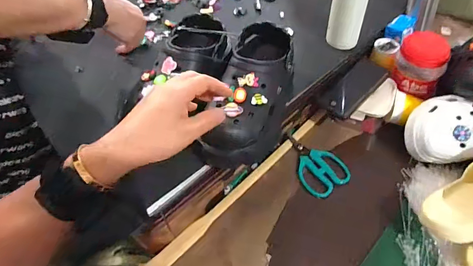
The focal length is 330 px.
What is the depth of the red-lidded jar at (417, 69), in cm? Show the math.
Edge pixels: (432, 31), (408, 94)
Physical size ≈ 13.2 cm
Size in pixels = √((432 − 408)² + (94 − 31)²) = 67 px
Depth = focal length × physical size / size in pixels = 330 × 13.2 / 67 = 65.0 cm
